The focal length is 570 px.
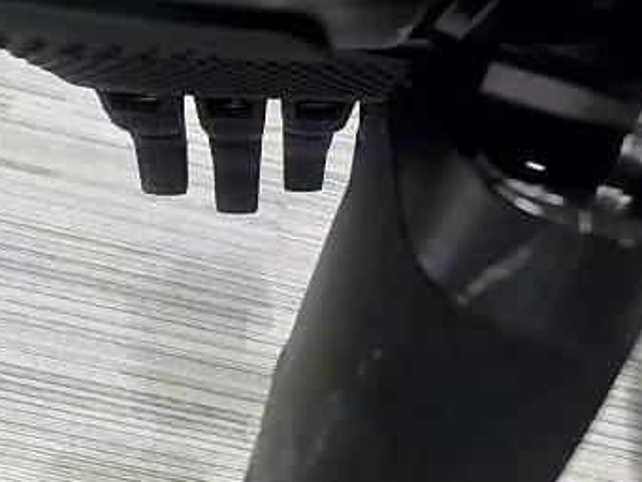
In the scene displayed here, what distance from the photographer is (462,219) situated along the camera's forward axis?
0.231 ft

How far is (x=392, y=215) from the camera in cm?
7.8

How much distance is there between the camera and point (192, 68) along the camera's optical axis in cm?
7.4

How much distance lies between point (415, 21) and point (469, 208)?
0.023 meters

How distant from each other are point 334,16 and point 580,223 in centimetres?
3.6

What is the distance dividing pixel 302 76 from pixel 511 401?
52mm

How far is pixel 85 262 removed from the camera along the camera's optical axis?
577mm

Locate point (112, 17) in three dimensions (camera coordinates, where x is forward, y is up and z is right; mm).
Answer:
(58, 24, -22)

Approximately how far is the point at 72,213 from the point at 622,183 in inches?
23.61

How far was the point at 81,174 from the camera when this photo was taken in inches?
23.77

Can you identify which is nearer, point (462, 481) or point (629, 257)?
point (629, 257)

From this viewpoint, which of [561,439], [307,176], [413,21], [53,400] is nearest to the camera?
[413,21]

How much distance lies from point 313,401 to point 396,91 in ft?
0.174

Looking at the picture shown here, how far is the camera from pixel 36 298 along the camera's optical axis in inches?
22.00

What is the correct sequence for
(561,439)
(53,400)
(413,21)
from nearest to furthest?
1. (413,21)
2. (561,439)
3. (53,400)

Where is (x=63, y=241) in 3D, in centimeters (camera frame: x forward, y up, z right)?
(58.0, 0.0, -26.5)

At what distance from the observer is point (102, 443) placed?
533 millimetres

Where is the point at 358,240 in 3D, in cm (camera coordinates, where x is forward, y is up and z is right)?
(8.5, 0.0, 0.6)

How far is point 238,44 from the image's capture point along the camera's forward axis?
0.214 feet

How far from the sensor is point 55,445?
0.525 m

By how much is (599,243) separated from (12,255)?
23.86 inches

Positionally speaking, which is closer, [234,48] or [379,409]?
[234,48]

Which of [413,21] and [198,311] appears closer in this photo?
[413,21]
